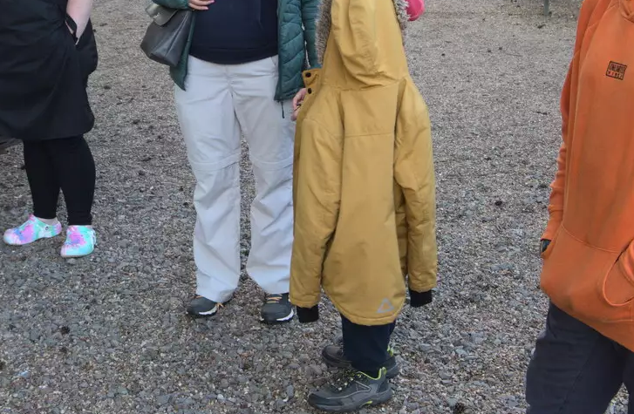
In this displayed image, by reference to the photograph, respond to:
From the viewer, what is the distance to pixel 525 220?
5183mm

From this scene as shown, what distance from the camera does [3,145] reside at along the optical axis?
5.59 m

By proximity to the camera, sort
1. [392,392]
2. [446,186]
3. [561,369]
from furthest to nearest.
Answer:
[446,186], [392,392], [561,369]

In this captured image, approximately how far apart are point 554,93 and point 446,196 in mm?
2513

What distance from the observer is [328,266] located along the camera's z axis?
3.09 metres

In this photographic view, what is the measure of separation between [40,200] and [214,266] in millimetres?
1237

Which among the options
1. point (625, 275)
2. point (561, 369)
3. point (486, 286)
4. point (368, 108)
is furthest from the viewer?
point (486, 286)

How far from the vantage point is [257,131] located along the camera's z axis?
3.76m

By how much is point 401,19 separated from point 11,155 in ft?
12.9

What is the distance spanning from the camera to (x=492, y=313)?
4.19 m

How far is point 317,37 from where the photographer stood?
313 centimetres

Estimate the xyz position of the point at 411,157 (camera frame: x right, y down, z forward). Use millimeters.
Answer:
(279, -150, 2992)

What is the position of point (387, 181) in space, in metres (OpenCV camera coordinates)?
(0.21, -0.08, 2.99)

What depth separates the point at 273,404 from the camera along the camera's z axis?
11.5 feet

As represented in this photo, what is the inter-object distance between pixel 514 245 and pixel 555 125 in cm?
223

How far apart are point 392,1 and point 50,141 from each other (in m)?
2.19

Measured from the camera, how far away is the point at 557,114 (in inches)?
280

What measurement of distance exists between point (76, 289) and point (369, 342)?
1.65 m

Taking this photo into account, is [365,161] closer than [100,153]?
Yes

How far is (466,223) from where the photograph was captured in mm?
5161

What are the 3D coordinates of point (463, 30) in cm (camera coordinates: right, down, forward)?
(149, -181, 1021)

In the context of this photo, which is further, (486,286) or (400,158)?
(486,286)

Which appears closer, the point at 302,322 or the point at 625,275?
the point at 625,275
